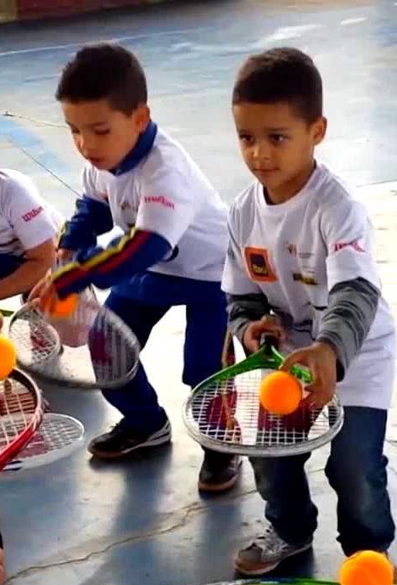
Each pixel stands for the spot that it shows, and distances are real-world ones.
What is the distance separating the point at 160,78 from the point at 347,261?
6297 mm

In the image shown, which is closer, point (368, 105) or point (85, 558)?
point (85, 558)

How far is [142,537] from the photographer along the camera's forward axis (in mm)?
3116

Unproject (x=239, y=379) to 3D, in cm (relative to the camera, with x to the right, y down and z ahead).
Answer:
(9, 20, 267)

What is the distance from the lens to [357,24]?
32.6ft

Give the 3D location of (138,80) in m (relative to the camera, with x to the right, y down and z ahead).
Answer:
(-0.16, -0.58, 3.29)

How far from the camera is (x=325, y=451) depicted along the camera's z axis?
3472mm

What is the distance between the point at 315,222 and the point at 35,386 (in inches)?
27.8

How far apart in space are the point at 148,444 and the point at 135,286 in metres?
0.49

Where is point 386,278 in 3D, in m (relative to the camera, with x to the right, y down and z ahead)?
(0.73, -0.05, 4.68)

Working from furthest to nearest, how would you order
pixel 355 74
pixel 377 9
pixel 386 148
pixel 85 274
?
pixel 377 9 > pixel 355 74 > pixel 386 148 > pixel 85 274

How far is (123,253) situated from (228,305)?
423 millimetres

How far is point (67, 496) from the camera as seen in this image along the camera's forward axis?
3.38 meters

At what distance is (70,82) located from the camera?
3.20 m

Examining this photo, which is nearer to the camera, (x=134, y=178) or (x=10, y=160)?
(x=134, y=178)

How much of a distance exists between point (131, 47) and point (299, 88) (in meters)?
7.47

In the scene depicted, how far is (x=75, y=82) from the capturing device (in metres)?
3.19

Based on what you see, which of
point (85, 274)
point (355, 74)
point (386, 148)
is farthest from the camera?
point (355, 74)

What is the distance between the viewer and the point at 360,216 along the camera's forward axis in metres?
2.60

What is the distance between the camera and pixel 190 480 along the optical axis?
343 centimetres

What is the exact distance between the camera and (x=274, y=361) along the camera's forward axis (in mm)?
2609

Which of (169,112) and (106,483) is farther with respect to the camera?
(169,112)

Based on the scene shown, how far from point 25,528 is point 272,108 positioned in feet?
4.42
